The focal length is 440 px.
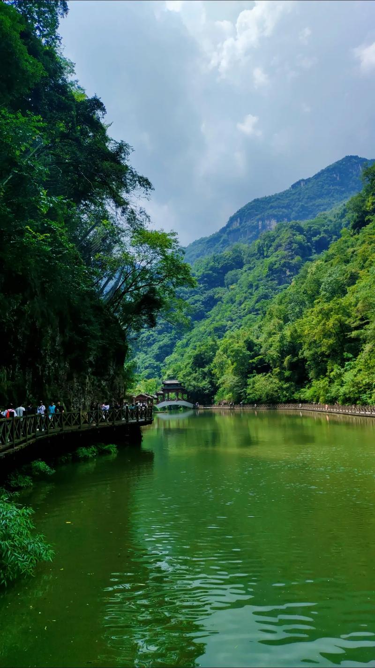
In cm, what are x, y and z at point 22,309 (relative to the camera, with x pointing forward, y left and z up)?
(1733, 648, 97)

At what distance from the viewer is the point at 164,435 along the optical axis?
1388 inches

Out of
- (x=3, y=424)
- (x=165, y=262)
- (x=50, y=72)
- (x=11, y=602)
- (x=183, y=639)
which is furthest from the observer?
(x=165, y=262)

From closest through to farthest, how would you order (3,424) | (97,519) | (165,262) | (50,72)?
(97,519), (3,424), (50,72), (165,262)

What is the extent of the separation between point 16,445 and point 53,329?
831cm

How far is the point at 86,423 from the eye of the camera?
2230 centimetres

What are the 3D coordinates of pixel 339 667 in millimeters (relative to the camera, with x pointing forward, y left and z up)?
(4547, -1564, -3435)

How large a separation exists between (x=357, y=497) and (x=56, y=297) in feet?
50.8

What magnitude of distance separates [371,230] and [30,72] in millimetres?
72477

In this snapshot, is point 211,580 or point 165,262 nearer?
point 211,580

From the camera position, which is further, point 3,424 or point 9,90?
point 9,90

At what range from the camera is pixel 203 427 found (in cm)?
4169

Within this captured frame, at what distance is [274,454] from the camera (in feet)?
65.8

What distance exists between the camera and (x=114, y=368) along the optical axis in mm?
30359

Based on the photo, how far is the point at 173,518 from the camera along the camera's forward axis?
33.7ft

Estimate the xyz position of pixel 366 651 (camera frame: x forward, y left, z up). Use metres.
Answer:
(4.82, -1.96, -3.47)

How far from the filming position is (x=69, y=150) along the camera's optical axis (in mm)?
23422

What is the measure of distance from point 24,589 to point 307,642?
160 inches

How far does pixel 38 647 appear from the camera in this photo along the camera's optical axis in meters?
5.04

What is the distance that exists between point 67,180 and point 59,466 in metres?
15.3

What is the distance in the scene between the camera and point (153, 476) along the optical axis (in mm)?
15883

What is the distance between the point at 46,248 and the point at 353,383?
130 ft
